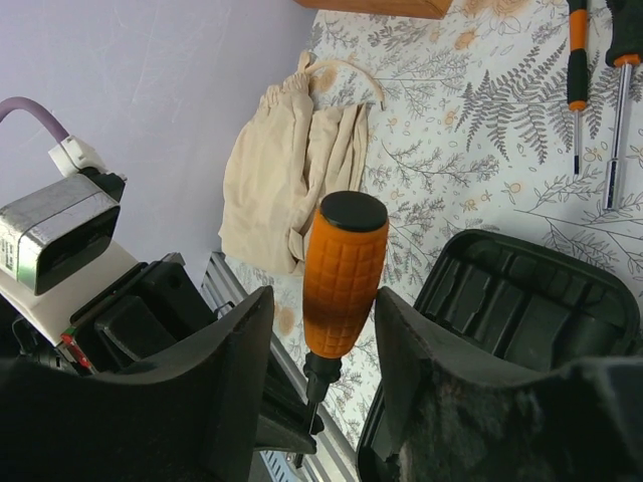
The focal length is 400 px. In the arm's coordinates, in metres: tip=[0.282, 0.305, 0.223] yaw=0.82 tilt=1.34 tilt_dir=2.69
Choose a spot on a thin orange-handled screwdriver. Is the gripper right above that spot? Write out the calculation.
Thin orange-handled screwdriver: pixel (577, 65)
Spot straight below the gripper: (323, 294)
Offset right in the image ≈ 0.051 m
Offset up in the image ≈ 0.189 m
Image right, in the arm's axes = (cos(yaw), sin(yaw)) = (cos(0.82), sin(0.82)) = (0.682, 0.731)
Image up, in the arm's axes = (-sin(yaw), cos(yaw)) = (-0.731, 0.682)
Move = offset right × image right + offset up × image up = 0.051 × (0.682, 0.731) + 0.189 × (-0.731, 0.682) = (-0.103, 0.166) m
Target = tip + move = (0.282, 0.305) + (-0.103, 0.166) = (0.179, 0.471) m
Distance to move = √((-0.103)² + 0.166²) = 0.195 m
Lined up (within 0.02 m)? 0.195 ≥ 0.02, so no
